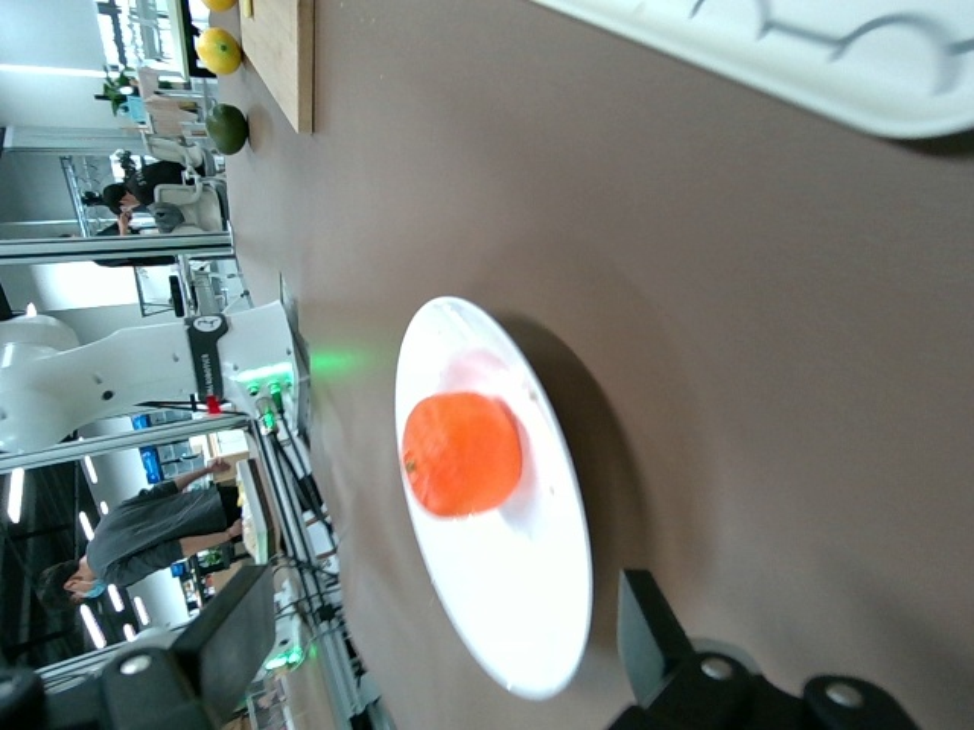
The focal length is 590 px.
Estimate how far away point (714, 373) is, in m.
0.20
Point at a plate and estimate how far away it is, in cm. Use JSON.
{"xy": [518, 610], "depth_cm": 32.5}
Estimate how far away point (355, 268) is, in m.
0.54
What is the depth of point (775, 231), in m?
0.17
